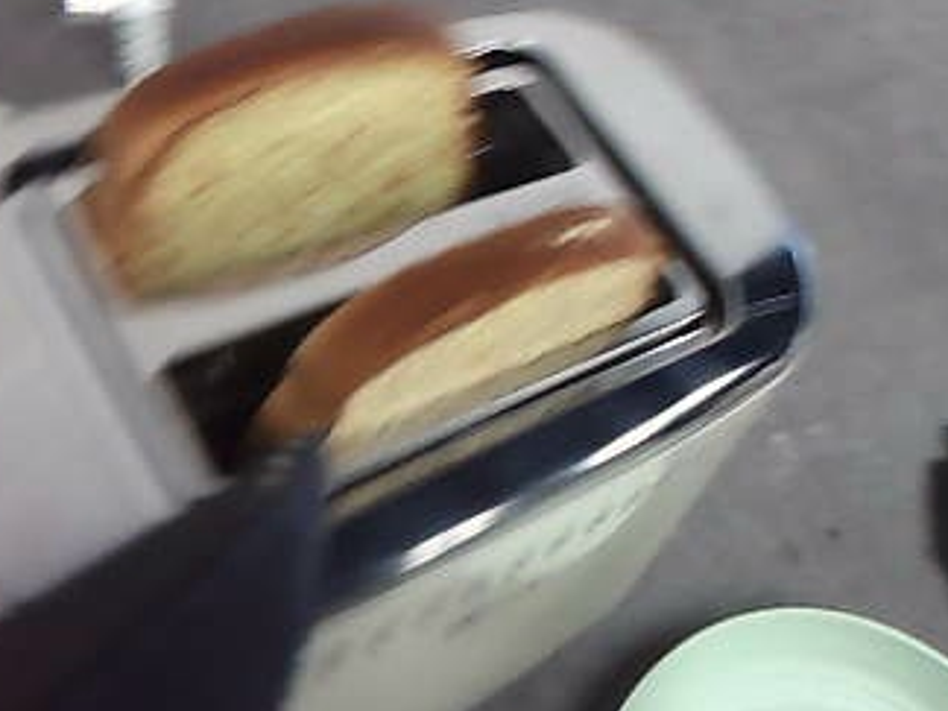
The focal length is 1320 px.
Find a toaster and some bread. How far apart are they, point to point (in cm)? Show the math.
Toaster: at (21, 411), depth ≈ 29.6 cm
Bread: at (291, 144), depth ≈ 33.3 cm
Difference across the image ≈ 7.9 cm
Depth difference = 33.3 - 29.6 = 3.7 cm
Straight-line distance = sqrt(difference across the image^2 + depth difference^2) = sqrt(7.9^2 + 3.7^2) = 8.7 cm
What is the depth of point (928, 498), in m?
0.594
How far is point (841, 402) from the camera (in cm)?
61.5
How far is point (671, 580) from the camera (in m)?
0.528
